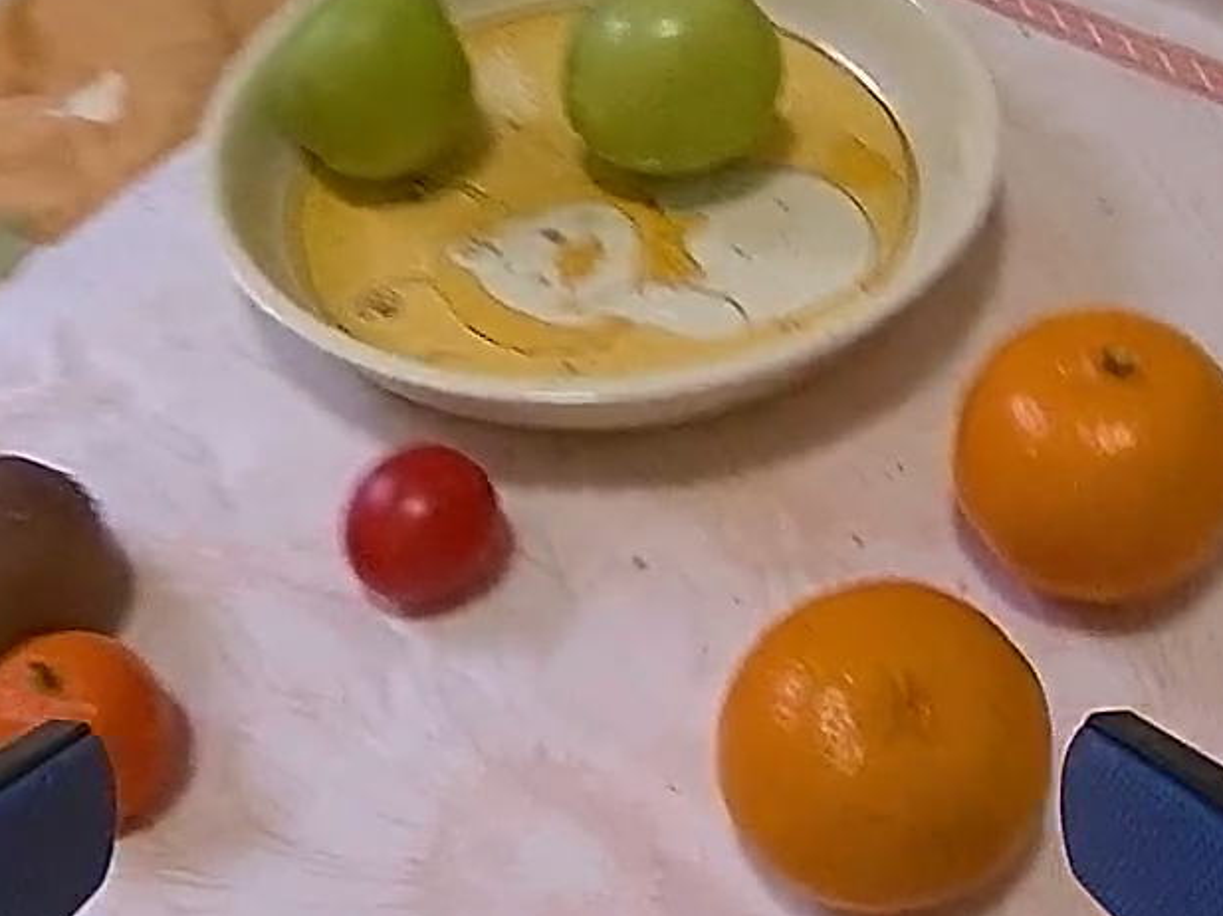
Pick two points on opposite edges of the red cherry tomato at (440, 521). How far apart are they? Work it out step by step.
True size ≈ 3.3 cm
Edges: (353, 572), (496, 490)
Size in the image = √((496 − 353)² + (572 − 490)²) = 165 px
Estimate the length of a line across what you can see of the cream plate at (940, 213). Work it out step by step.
True size ≈ 19.2 cm
Edges: (215, 203), (997, 132)
Size in the image = √((997 − 215)² + (203 − 132)²) = 785 px
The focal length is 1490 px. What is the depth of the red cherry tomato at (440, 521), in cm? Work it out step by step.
Depth = focal length × true size ÷ size in the image = 1490 × 3.3 ÷ 165 = 29.8 cm
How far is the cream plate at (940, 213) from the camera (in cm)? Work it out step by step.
Depth = focal length × true size ÷ size in the image = 1490 × 19.2 ÷ 785 = 36.4 cm
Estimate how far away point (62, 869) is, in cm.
13.0
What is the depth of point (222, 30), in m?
0.754
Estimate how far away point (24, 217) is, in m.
0.680
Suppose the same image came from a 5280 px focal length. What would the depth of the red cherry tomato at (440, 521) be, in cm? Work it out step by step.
Depth = focal length × true size ÷ size in the image = 5280 × 3.3 ÷ 165 = 105.6 cm
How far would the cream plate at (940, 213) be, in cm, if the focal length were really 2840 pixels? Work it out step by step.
Depth = focal length × true size ÷ size in the image = 2840 × 19.2 ÷ 785 = 69.5 cm
